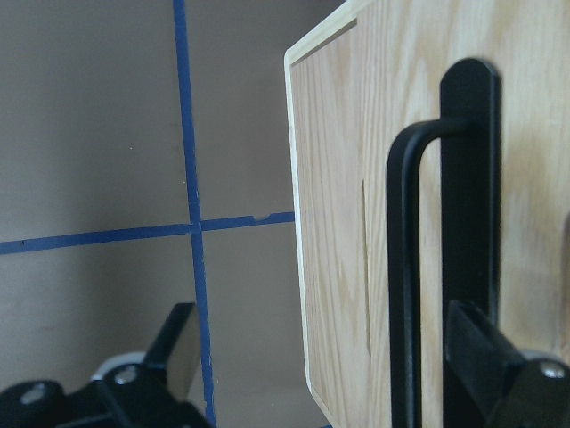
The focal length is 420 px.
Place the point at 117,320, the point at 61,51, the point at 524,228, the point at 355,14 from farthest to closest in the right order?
the point at 117,320 → the point at 61,51 → the point at 355,14 → the point at 524,228

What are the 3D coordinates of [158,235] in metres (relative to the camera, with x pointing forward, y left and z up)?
(0.360, 0.116, -0.020)

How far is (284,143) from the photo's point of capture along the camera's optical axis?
1.258 ft

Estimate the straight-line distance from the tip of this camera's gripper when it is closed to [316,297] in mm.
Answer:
211

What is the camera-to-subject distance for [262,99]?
0.37 metres

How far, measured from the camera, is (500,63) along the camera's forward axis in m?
0.16

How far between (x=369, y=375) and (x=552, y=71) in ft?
0.72

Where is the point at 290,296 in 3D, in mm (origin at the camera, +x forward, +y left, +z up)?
(406, 2, -82)

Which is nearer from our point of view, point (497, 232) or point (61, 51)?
point (497, 232)

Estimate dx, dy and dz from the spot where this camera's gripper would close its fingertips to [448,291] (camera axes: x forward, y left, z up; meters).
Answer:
(0.028, -0.059, 0.003)

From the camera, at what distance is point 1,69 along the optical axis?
0.31 metres

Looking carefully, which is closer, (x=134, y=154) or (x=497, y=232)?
(x=497, y=232)

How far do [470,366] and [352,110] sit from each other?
0.18m

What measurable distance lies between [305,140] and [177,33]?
13.8cm

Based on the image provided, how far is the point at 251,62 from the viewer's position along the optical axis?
1.198 feet

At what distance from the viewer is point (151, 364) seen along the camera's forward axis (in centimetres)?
10.8

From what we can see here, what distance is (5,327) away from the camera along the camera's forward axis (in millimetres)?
334

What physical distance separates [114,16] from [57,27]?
43mm

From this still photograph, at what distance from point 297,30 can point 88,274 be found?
27.8 centimetres

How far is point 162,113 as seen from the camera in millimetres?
349

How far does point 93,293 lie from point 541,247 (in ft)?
1.09

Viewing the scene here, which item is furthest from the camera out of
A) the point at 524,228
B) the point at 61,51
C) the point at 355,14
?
the point at 61,51

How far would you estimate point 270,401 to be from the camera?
1.358 feet

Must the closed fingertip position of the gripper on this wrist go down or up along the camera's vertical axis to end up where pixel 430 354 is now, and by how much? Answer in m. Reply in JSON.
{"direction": "down", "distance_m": 0.032}

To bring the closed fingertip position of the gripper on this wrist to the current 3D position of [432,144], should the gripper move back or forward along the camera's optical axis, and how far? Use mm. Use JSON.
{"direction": "forward", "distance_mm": 32}

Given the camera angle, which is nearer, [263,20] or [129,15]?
[129,15]

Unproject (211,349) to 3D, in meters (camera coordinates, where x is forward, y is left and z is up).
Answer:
(0.389, 0.075, -0.128)
